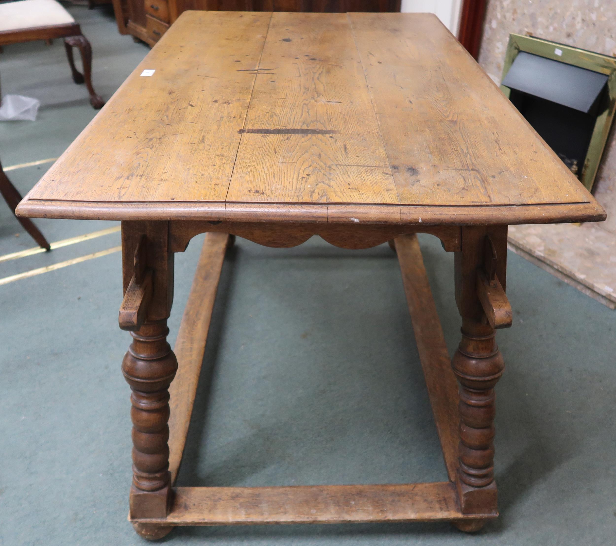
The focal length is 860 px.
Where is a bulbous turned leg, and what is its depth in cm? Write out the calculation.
Location: (478, 373)
Edges: (473, 529), (478, 226)
Size in pixels = sqrt((478 - 473)**2 + (529 - 226)**2) = 303 px
Physical size ~ 64.7 cm
Distance from the camera = focal length * physical size / size in pixels = 860 * 64.7 / 303 = 183.6 cm
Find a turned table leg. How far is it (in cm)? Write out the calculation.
Location: (149, 365)
Edges: (144, 222), (151, 537)
Size in pixels = sqrt((151 - 144)**2 + (537 - 222)**2) = 315 px
Physical size ~ 66.7 cm
Distance from the camera = focal length * physical size / size in pixels = 860 * 66.7 / 315 = 182.1 cm
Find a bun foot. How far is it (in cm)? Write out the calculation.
Location: (151, 530)
Edges: (134, 529), (169, 532)
Size in pixels = sqrt((169 - 134)**2 + (532 - 529)**2) = 35 px
Physical size ~ 7.9 cm
Distance from the camera = focal length * physical size / size in pixels = 860 * 7.9 / 35 = 194.1 cm
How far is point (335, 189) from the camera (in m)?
1.63
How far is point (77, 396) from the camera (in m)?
2.31
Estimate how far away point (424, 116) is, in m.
1.94
